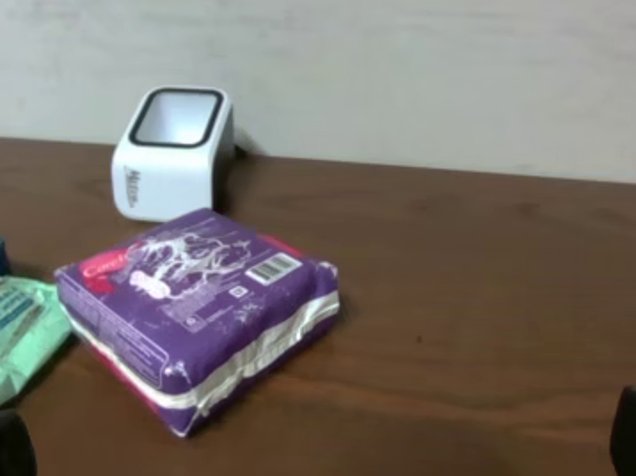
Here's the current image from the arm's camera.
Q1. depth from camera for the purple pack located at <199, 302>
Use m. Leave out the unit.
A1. 0.308

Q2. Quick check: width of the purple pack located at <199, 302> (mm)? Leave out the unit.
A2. 118

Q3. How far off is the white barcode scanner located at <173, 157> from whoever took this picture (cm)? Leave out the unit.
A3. 46.9

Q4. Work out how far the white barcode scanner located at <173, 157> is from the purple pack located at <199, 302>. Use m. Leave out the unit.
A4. 0.196

